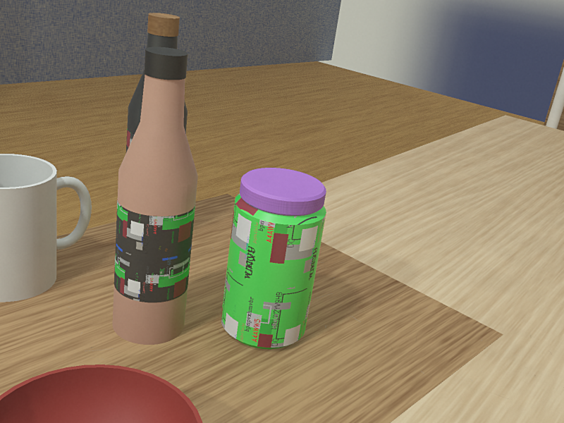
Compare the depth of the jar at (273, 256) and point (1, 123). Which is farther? point (1, 123)
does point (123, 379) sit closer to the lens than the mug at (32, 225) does yes
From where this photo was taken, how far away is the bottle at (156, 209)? ~47.8 cm
